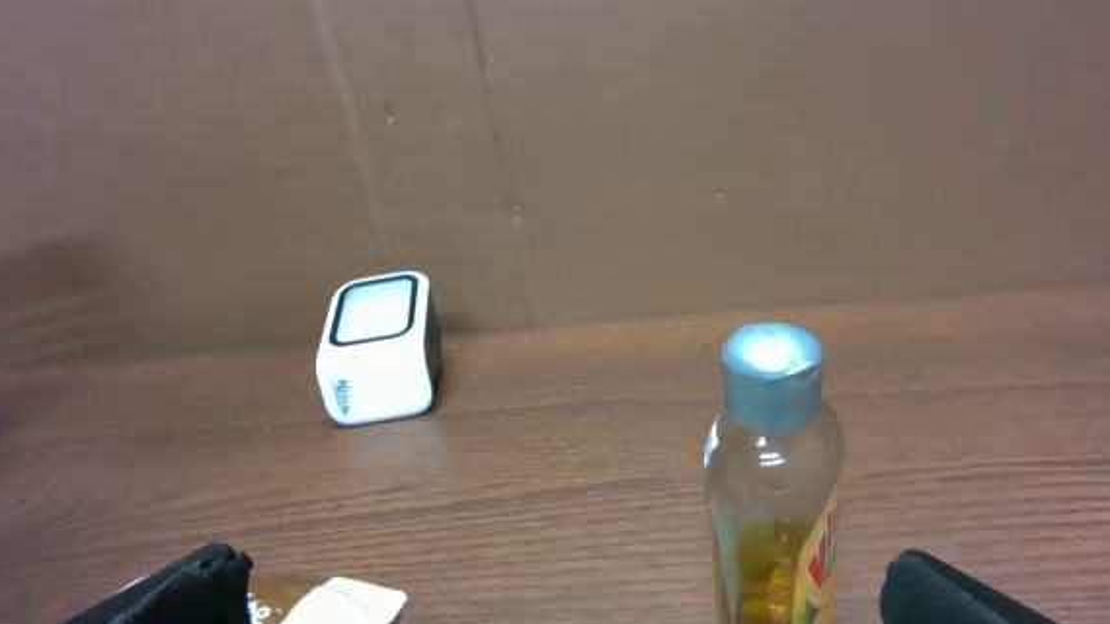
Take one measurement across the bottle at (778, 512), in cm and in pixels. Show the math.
Actual size ≈ 4.1 cm
Opposite edges: (711, 512), (835, 512)
Size in pixels = 835 − 711 = 124 px
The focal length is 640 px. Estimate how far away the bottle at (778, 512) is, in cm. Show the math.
Distance = focal length × actual size ÷ size in pixels = 640 × 4.1 ÷ 124 = 21.2 cm
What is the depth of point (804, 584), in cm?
21.5
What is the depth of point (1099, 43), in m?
0.474
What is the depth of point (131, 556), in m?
0.412
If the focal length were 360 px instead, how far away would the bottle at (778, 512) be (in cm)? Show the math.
Distance = focal length × actual size ÷ size in pixels = 360 × 4.1 ÷ 124 = 11.9 cm
